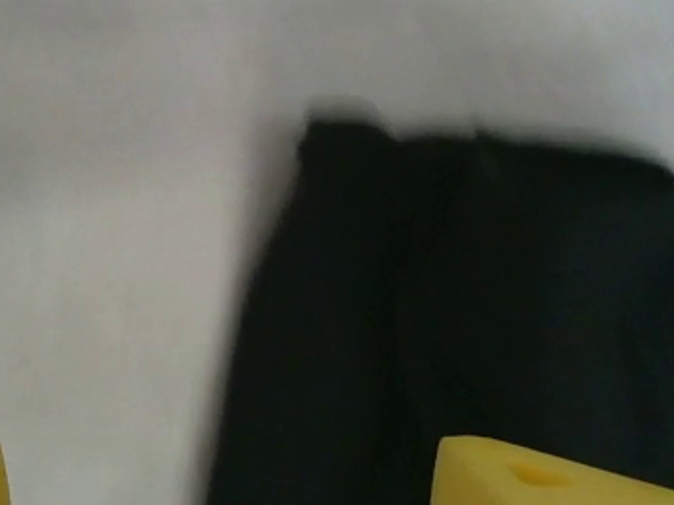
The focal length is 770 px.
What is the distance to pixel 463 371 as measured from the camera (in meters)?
0.166

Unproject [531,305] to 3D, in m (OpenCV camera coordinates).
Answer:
(0.039, 0.011, 0.165)

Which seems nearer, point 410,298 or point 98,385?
point 98,385

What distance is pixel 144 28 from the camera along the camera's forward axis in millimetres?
138

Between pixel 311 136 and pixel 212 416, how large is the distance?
59 mm

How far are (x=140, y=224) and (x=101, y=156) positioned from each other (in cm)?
1.5

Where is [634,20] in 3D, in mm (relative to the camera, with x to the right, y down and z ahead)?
(71, -56, 193)

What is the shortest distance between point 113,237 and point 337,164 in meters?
0.048

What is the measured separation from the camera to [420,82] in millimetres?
166

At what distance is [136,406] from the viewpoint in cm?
14.3

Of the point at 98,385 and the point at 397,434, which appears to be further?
the point at 397,434

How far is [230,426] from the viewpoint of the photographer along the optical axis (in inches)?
5.88

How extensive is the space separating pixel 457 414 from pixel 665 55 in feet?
0.342

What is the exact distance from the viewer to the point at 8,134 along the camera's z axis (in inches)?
5.04

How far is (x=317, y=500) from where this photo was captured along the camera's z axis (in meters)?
0.156

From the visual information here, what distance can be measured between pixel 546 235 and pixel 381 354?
0.139 ft

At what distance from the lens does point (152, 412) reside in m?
0.144

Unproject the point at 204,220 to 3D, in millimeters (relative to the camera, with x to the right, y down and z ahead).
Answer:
(-26, -6, 146)

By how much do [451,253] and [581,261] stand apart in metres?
0.026

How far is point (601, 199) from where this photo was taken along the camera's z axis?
0.585 feet
